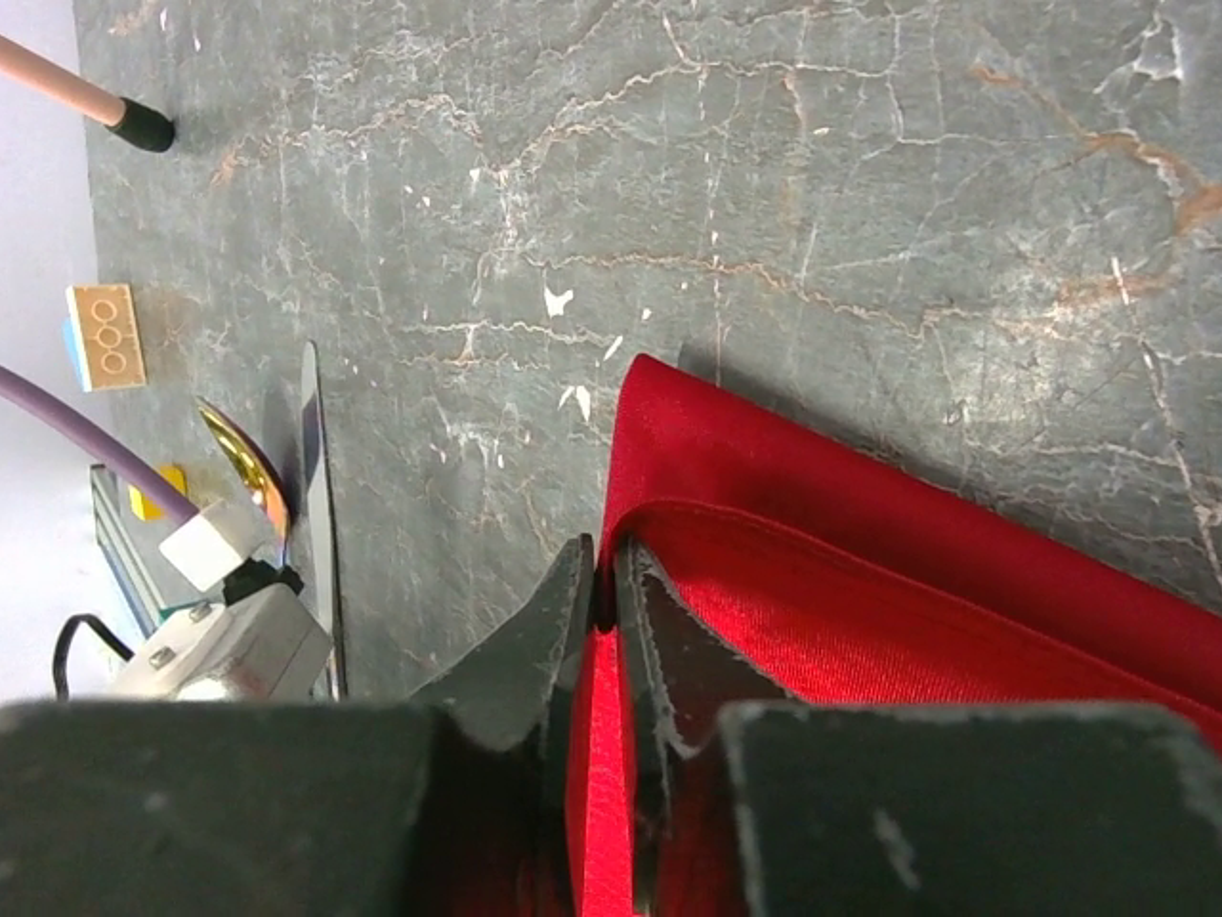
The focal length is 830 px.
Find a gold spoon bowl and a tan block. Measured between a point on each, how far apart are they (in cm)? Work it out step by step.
Gold spoon bowl: at (245, 469), depth ≈ 35.3 cm
Tan block: at (105, 335), depth ≈ 50.6 cm
Gap across the image ≈ 17.6 cm
Depth gap = 50.6 - 35.3 = 15.3 cm
Total distance = √(gap across the image² + depth gap²) = √(17.6² + 15.3²) = 23.3 cm
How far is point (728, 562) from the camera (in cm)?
15.4
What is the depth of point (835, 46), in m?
0.136
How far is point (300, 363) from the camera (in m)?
0.327
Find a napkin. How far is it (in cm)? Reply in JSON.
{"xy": [955, 650], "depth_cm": 12.9}
